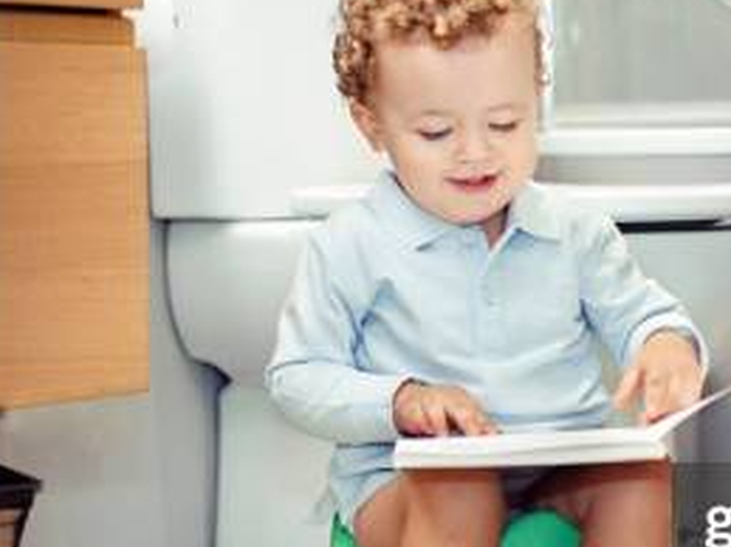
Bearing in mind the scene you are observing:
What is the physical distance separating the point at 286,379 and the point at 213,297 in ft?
1.80

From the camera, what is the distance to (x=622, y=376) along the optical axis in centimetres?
176

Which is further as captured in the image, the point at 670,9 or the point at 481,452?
the point at 670,9

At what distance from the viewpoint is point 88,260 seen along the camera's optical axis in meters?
1.70

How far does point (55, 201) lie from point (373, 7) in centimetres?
28

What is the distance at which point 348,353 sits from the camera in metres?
1.70

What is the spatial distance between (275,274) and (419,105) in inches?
20.1

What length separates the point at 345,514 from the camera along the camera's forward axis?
5.60 feet

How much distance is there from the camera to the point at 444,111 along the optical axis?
1673 mm

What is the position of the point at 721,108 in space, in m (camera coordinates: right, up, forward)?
(0.44, 0.20, 2.69)

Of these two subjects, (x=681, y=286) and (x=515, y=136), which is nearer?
(x=515, y=136)

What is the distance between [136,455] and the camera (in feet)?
7.39

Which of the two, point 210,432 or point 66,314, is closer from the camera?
point 66,314

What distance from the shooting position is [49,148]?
1.66 meters

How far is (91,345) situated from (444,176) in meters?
0.30

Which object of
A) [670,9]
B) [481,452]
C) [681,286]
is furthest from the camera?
[670,9]

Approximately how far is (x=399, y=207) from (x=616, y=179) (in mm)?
607

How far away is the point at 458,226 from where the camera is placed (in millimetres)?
1708

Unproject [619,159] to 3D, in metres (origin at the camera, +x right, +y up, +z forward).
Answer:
(0.26, 0.12, 2.25)

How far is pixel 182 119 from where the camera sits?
2.19m

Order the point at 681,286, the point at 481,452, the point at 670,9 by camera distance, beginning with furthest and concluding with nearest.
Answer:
1. the point at 670,9
2. the point at 681,286
3. the point at 481,452

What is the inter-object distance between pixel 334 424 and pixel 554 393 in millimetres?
178

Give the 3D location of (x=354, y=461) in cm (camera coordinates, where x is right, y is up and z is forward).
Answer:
(-1, -14, 169)
